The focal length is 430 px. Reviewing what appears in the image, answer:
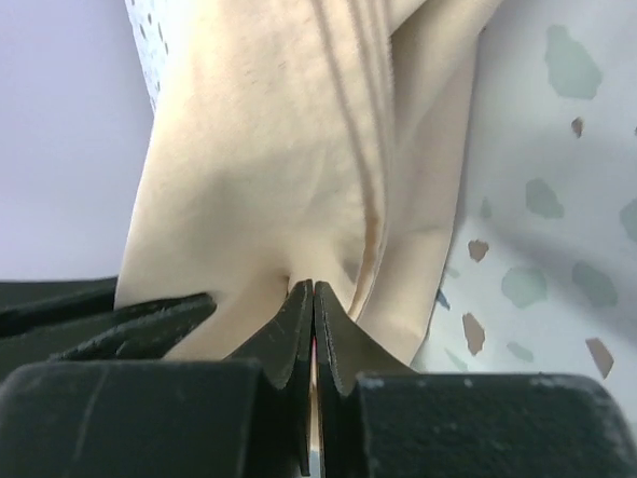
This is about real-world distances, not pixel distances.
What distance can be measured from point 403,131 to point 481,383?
4.61 inches

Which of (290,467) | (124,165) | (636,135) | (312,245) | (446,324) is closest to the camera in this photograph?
(290,467)

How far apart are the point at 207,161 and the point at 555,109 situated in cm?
10.4

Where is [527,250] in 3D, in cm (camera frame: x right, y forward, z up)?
(7.3, 14.8, -0.4)

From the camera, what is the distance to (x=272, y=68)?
0.390 feet

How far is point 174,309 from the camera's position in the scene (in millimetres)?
164

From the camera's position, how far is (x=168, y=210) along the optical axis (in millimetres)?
135

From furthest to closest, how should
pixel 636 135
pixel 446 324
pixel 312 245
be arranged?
pixel 446 324 > pixel 312 245 > pixel 636 135

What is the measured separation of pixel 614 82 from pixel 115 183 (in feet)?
2.444

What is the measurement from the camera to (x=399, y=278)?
183 millimetres

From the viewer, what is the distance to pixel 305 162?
13.2cm

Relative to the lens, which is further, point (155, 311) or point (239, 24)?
point (155, 311)

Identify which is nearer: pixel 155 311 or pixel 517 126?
pixel 517 126

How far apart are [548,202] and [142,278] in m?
0.140

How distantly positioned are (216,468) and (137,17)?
25.20 inches

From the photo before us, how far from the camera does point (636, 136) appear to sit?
108 mm

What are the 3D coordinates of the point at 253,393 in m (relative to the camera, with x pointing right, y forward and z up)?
(-0.005, 0.035, -0.013)

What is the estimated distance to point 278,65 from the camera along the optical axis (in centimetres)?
11.9

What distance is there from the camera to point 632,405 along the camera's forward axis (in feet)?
0.434

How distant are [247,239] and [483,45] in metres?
0.103

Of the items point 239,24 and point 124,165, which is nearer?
point 239,24

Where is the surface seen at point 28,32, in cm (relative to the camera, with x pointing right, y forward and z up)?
(-39.8, 57.5, 28.3)

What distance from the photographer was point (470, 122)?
0.497 ft
